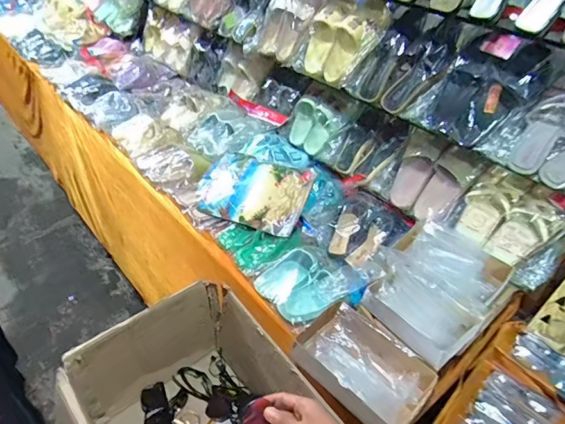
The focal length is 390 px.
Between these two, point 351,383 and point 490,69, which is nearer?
point 351,383

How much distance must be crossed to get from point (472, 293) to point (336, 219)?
0.377 metres

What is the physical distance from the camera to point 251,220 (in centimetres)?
107.2

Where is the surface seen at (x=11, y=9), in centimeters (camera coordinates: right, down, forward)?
(-151.9, -113.2, 207.4)

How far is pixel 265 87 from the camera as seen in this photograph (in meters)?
1.373

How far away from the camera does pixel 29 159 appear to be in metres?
2.220

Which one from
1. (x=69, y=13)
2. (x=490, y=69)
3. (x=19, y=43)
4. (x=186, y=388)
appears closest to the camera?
(x=490, y=69)

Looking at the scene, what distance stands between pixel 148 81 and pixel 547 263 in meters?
1.498

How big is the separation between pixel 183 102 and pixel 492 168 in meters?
1.047

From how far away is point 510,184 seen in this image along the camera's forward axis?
91.5cm

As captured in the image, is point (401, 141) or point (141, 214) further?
point (141, 214)

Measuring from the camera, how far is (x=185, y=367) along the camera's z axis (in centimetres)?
97.2

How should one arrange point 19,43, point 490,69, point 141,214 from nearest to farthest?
point 490,69
point 141,214
point 19,43

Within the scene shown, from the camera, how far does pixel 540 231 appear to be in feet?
2.913

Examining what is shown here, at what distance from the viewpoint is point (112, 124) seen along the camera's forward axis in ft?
4.490

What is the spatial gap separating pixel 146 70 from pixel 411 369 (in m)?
1.517

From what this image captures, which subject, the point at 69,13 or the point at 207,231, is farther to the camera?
the point at 69,13

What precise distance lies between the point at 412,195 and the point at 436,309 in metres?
0.352

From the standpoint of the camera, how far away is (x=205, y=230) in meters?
1.069

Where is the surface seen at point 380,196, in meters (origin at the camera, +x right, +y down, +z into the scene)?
(0.278, -0.045, 1.123)

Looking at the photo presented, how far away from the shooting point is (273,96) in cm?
136.4

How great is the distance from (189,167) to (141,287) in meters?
0.602

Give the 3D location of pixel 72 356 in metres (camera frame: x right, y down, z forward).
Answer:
(-0.412, 0.282, 0.729)
